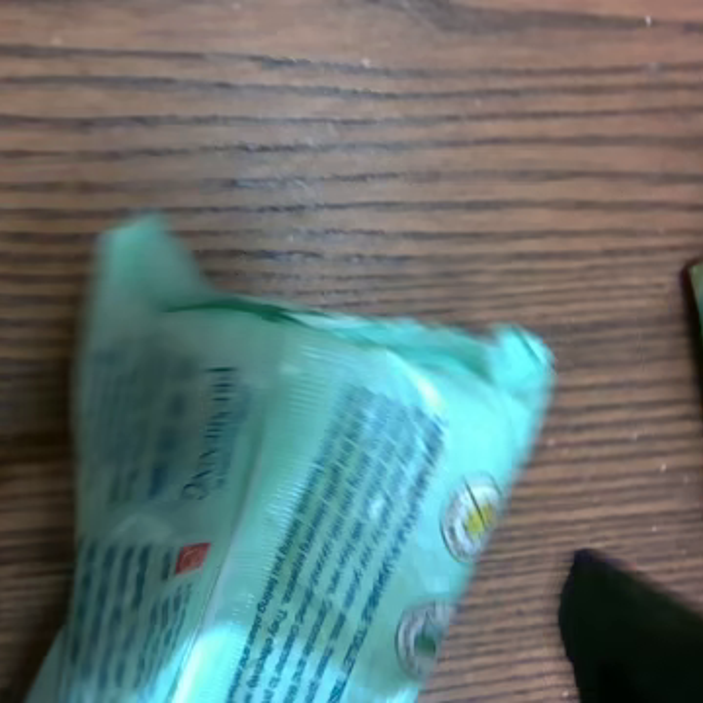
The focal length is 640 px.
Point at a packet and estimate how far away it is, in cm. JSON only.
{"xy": [303, 438], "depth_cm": 9.5}
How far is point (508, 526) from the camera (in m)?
0.132
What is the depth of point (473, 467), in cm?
10.0
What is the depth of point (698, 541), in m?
0.138
